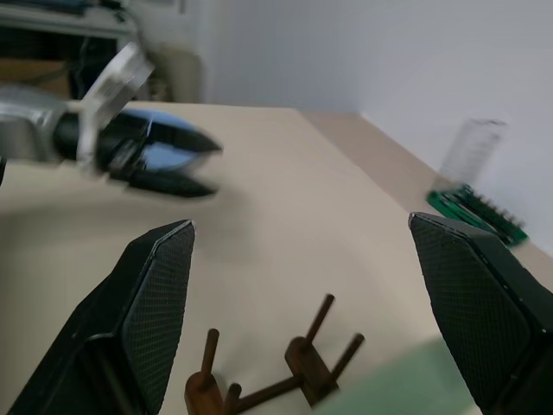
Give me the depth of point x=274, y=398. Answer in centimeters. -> ~28.8 cm
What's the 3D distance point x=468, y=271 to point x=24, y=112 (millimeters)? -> ~352 mm
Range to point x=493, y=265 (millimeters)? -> ~67 mm
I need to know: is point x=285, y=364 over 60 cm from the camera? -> no
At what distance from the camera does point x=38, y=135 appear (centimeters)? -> ~30.1 cm
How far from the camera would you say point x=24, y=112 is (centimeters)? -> ~29.2 cm
